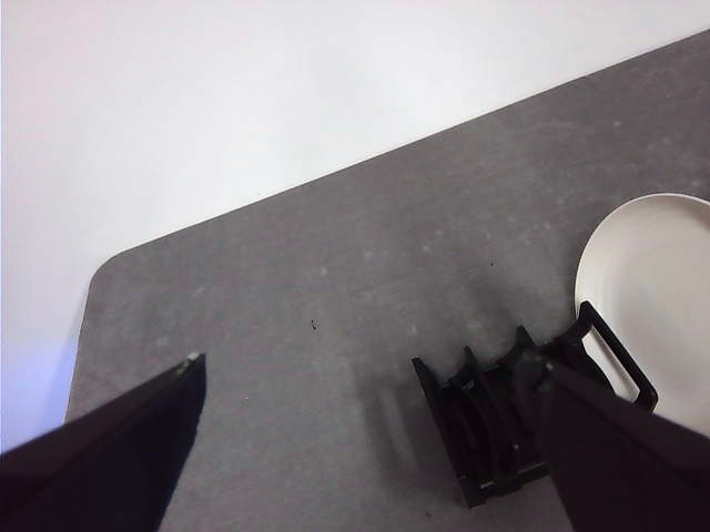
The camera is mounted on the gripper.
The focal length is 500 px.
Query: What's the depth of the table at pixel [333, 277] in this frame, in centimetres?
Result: 68.9 cm
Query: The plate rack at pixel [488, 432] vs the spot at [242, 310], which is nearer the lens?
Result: the plate rack at pixel [488, 432]
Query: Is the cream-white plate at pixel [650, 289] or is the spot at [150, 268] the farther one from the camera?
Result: the spot at [150, 268]
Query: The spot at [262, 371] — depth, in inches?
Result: 24.5 in
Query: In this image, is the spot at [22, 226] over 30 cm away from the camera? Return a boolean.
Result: true
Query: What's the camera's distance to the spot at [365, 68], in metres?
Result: 0.706 m
